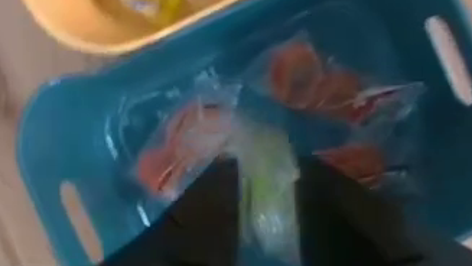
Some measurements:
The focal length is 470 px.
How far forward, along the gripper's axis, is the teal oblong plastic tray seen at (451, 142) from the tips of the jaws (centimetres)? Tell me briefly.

5.7 cm ahead.

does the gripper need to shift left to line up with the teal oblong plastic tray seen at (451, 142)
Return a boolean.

False

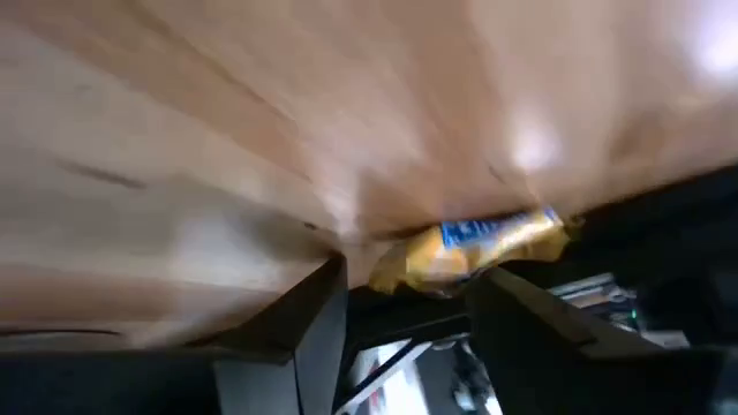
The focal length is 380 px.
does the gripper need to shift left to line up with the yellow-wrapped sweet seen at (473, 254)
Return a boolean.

False

